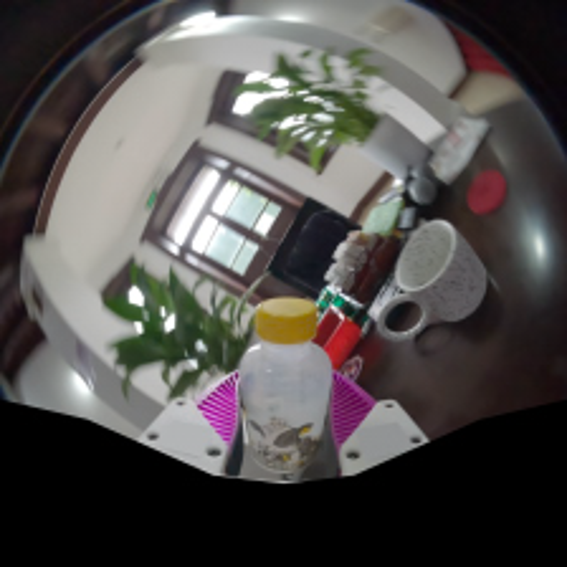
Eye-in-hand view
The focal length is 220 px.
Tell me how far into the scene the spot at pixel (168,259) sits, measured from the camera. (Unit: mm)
3202 mm.
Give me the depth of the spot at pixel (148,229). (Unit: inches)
118.5 in.
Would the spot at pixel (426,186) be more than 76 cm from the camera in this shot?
No.
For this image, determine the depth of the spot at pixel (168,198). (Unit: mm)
3076 mm.
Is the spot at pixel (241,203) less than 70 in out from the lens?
No.
